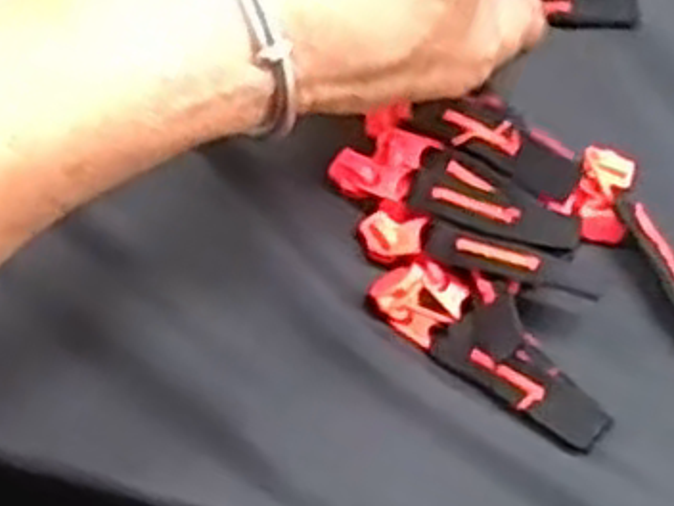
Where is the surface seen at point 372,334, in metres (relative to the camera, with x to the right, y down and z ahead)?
(0.009, 0.022, 0.327)

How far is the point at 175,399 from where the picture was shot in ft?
1.034

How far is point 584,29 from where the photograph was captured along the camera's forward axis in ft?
1.168

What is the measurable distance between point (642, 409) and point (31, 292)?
169mm

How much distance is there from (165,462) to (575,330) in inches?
4.53

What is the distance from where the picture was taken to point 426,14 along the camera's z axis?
0.272 m

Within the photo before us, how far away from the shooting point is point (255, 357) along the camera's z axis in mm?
321

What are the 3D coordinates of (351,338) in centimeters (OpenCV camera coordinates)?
(0.4, 2.3, 32.6)

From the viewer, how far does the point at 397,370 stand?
324 mm

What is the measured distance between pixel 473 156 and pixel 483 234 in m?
0.022

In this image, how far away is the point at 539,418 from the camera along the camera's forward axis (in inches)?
12.58

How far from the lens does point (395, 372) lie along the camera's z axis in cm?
32.4

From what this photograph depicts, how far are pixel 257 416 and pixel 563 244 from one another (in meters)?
0.091

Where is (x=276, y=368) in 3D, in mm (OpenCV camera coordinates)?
(-16, 30, 320)

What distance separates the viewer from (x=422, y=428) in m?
0.321

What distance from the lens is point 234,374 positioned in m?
0.318
